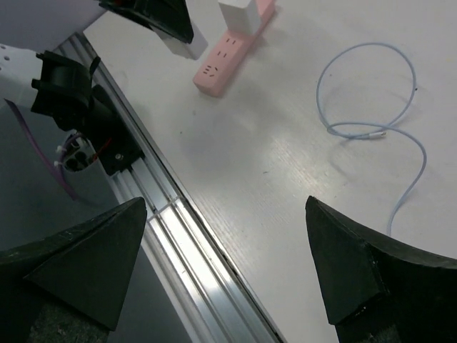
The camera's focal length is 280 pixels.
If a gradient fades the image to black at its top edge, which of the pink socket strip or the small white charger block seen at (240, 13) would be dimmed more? the small white charger block
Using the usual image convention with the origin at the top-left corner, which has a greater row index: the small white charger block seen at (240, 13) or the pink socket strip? the pink socket strip
